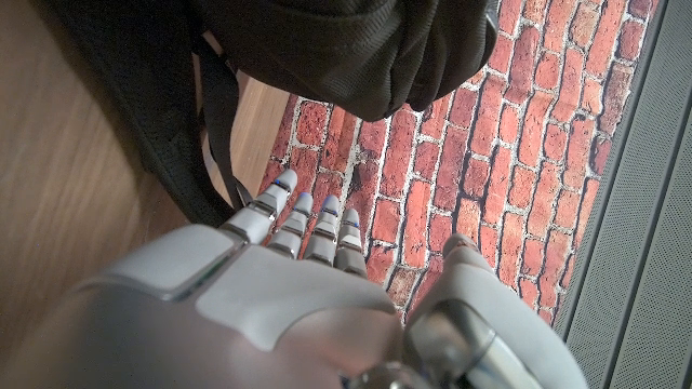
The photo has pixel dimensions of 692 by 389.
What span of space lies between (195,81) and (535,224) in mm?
747

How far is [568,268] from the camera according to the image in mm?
634

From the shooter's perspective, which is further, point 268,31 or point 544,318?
point 544,318

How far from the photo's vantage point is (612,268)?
1148 millimetres

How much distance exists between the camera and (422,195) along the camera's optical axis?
55.6 centimetres

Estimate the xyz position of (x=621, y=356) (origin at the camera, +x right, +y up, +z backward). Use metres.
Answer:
(1.172, -0.614, -1.044)

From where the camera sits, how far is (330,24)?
8.2 cm

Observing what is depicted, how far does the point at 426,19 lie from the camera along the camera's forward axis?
110mm

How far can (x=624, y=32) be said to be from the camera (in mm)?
625

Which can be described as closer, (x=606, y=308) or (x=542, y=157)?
(x=542, y=157)

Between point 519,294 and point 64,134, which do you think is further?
point 519,294

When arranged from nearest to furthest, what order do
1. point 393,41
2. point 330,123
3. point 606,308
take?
point 393,41 < point 330,123 < point 606,308

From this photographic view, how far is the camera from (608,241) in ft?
3.908

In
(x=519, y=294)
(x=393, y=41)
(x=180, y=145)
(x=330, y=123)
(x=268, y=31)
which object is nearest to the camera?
(x=268, y=31)

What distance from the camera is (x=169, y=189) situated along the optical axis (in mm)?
159

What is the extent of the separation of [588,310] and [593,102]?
1060mm

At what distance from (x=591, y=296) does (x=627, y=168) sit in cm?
62.2

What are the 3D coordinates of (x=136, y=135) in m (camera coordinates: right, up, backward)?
(-0.117, 0.034, -0.132)

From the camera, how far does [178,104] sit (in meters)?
0.155

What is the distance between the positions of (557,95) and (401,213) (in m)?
0.507

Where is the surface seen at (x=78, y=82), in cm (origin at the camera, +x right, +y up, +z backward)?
(-12.0, 4.9, -10.7)

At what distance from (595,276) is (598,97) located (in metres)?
0.996

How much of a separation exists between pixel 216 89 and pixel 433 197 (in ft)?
1.616
